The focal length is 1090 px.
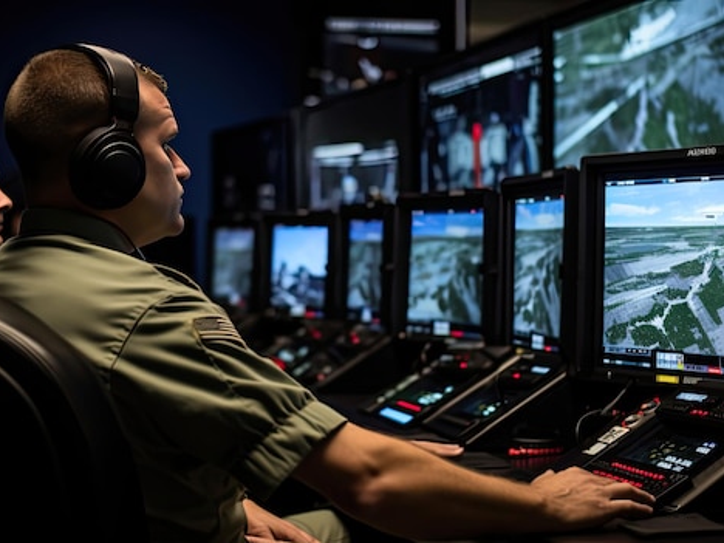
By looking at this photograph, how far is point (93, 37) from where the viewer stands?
6810 mm

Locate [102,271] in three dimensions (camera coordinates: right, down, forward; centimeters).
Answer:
(-35, 0, 145)

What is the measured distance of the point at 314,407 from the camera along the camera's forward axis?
54.7 inches

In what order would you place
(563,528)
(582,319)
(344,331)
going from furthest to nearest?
1. (344,331)
2. (582,319)
3. (563,528)

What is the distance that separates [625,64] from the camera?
9.78ft

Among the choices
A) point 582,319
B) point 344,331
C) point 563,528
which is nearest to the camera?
point 563,528

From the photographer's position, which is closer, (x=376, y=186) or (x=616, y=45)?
(x=616, y=45)

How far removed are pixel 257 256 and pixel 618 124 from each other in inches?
73.4

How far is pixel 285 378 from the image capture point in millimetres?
1405

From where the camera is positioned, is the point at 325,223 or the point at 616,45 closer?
the point at 616,45

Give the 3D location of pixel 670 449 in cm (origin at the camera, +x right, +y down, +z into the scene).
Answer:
(51, 29, 180)

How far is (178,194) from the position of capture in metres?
1.72

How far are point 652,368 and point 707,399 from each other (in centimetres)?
24

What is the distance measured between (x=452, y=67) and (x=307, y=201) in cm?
145

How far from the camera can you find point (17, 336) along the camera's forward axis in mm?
1201

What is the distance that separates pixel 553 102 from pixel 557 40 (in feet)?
0.59

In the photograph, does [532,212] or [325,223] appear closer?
[532,212]

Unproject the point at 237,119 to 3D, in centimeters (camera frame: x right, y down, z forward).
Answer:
(-84, -103, 736)

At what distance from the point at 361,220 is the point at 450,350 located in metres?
0.91

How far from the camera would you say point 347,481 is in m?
1.40

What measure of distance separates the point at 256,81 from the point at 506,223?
496 centimetres

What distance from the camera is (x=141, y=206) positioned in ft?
5.39

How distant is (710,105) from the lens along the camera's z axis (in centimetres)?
263
